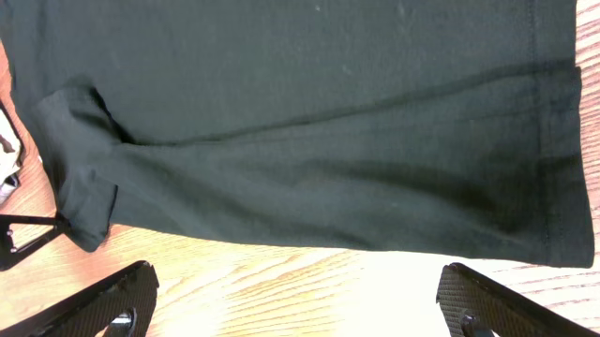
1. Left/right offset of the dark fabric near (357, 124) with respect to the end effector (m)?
Maybe 0.044 m right.
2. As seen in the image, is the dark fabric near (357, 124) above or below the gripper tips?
The dark fabric near (357, 124) appears above the gripper tips in the image.
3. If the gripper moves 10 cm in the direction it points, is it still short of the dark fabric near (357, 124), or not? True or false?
True.
